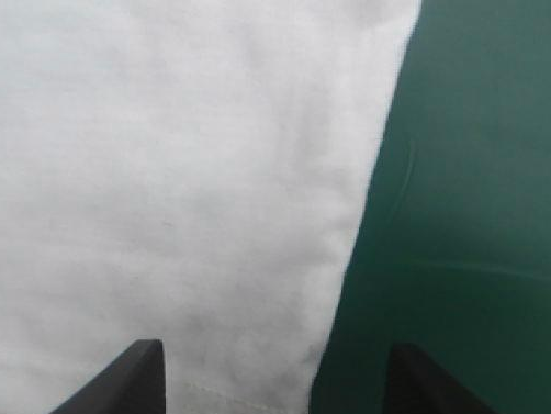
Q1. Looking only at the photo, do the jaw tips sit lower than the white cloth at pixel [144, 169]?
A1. yes

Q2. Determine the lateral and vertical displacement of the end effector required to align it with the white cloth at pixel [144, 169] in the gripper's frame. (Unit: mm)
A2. left 32 millimetres and up 42 millimetres

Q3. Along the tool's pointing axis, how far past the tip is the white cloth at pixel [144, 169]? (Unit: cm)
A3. roughly 2.7 centimetres

